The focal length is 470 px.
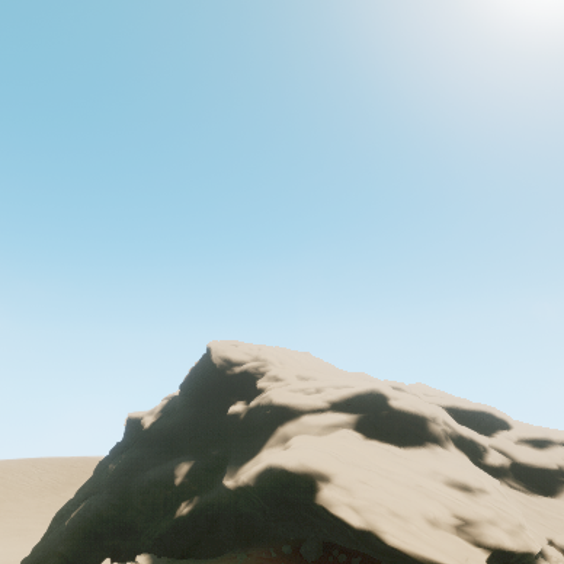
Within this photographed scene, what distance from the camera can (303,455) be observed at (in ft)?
95.5

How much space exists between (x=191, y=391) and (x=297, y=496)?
935 inches

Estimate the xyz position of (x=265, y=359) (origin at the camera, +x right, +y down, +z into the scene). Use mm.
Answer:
(-2147, 7954, 47939)

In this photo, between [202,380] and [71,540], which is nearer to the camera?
[71,540]

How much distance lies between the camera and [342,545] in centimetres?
2660

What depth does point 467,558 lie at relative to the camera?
74.8ft

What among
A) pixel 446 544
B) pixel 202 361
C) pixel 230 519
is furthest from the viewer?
pixel 202 361

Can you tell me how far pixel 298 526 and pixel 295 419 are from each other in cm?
916

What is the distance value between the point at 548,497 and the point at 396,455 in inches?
445

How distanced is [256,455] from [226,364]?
15.4 metres

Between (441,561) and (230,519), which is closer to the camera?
(441,561)

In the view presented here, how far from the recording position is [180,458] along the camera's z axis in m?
38.7

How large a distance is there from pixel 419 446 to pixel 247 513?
39.7 ft

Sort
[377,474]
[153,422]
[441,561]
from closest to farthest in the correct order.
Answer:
1. [441,561]
2. [377,474]
3. [153,422]

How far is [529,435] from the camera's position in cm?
3898

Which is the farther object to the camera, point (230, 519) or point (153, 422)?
point (153, 422)

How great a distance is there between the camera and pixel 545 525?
3011cm

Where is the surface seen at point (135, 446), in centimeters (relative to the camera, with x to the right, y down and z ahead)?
(-1521, 1685, 4615)

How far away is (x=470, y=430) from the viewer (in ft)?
117

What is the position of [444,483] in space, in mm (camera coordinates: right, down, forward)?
(8879, 11466, 28414)

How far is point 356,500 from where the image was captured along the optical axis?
25430 millimetres

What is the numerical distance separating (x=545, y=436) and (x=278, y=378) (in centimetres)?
2105

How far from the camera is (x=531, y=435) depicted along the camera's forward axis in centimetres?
3893
